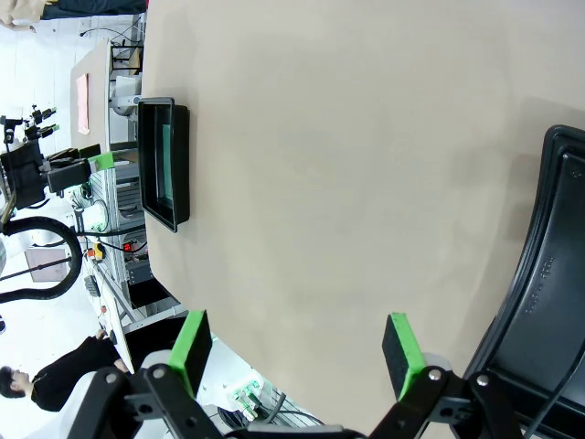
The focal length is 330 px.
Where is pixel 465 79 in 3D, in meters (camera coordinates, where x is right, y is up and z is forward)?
(0.116, 0.100, 0.181)

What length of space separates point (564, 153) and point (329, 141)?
0.609 ft

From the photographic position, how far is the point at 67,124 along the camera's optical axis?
232.9cm

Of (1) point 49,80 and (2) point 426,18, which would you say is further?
(1) point 49,80

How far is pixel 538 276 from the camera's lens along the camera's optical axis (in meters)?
0.170

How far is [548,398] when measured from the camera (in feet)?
0.539

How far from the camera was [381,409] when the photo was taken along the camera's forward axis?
11.50 inches

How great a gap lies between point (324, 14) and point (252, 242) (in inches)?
10.00

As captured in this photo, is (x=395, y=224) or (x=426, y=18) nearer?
(x=426, y=18)

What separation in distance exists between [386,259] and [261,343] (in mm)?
229

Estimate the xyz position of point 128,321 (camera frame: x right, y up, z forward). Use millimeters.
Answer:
(-978, -553, 1738)

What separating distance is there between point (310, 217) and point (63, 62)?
314.4cm

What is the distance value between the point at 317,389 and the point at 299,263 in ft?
0.518

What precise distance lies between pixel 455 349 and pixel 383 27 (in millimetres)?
257

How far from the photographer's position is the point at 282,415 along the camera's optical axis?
64.9 centimetres

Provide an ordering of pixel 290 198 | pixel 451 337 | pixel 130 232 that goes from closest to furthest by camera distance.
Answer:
1. pixel 451 337
2. pixel 290 198
3. pixel 130 232

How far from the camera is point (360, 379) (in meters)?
0.304

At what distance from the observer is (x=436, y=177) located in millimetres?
214

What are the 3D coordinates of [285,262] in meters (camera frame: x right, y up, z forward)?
(-0.007, -0.035, 0.343)

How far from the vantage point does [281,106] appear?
0.988 ft

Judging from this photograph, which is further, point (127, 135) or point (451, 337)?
point (127, 135)

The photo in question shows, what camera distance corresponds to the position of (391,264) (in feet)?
0.839

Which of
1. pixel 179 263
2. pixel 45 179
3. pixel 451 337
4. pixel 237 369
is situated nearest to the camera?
pixel 451 337
